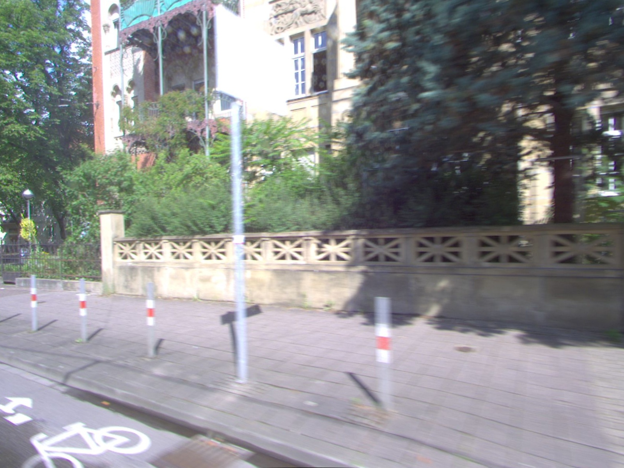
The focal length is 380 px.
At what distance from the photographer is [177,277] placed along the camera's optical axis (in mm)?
8595

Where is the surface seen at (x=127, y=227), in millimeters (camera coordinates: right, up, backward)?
(-5230, 171, -10820)

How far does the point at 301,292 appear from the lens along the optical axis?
711cm

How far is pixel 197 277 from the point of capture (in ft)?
27.3

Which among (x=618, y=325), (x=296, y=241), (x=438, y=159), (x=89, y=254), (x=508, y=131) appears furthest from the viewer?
(x=89, y=254)

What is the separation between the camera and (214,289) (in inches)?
319

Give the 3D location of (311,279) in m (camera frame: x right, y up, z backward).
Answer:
(-0.02, -0.81, -7.03)

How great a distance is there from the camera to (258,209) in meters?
8.48

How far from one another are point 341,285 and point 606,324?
377 centimetres

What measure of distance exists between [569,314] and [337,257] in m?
3.75

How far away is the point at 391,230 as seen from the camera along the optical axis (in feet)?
20.7

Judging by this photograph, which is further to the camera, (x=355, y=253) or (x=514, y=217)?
(x=355, y=253)

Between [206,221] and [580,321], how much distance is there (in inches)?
266

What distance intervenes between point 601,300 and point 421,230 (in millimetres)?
2497

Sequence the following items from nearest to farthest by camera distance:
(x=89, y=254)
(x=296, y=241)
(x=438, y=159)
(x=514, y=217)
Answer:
(x=514, y=217)
(x=438, y=159)
(x=296, y=241)
(x=89, y=254)

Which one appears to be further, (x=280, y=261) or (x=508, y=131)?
(x=280, y=261)

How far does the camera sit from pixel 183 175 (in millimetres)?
13132

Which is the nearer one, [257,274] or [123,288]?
[257,274]

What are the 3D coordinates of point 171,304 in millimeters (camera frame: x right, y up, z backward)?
(-2929, -1414, -7907)

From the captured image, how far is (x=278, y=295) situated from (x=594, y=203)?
28.1 feet

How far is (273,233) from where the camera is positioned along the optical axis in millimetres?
7393

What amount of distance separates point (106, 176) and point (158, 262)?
319cm

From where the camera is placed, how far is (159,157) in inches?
554
